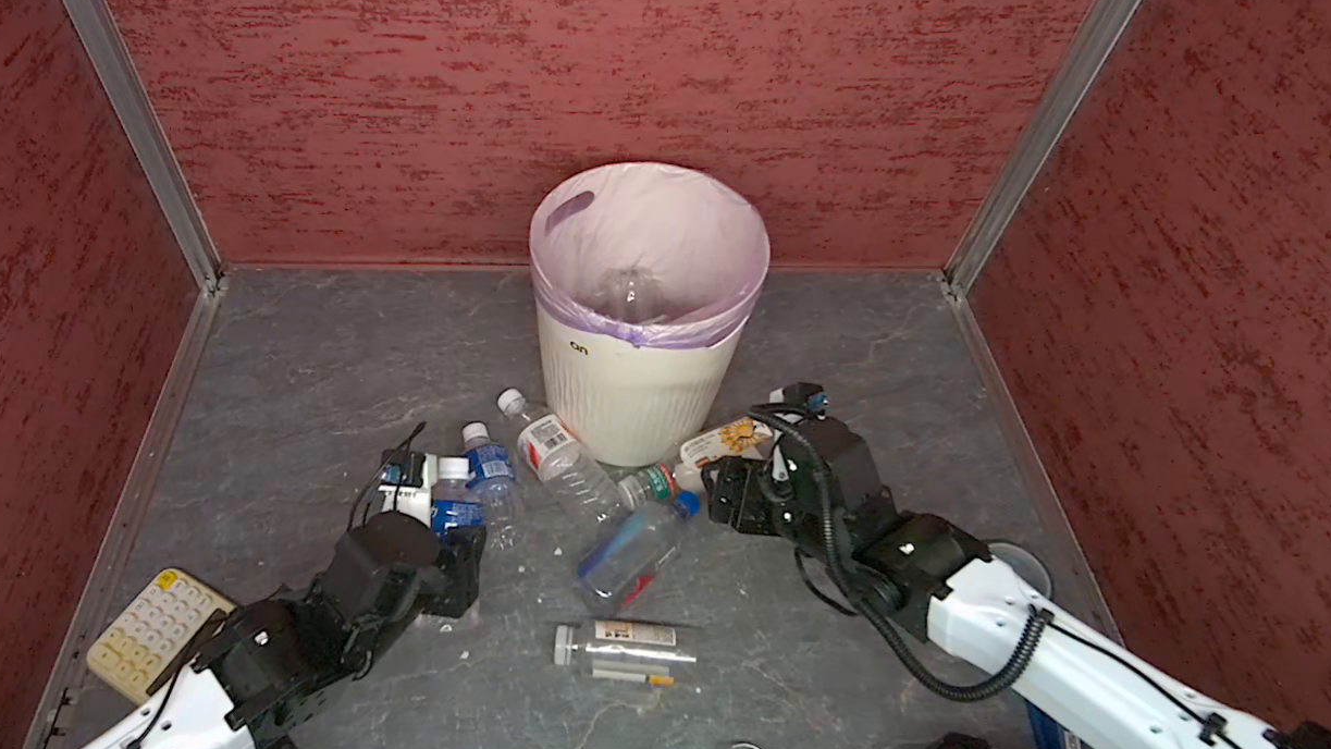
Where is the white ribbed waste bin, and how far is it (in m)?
(619, 403), 0.899 m
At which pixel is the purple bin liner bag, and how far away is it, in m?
(643, 254), 1.039 m
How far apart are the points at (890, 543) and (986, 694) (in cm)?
12.4
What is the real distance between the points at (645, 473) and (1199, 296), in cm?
61.2
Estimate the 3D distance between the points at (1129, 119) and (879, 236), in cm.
35.6
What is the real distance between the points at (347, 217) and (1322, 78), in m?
1.11
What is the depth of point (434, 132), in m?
1.07
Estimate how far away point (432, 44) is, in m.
0.97
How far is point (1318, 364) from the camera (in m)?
0.69
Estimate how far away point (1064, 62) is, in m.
0.97
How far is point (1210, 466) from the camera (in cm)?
80.5
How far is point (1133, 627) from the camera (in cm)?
91.8
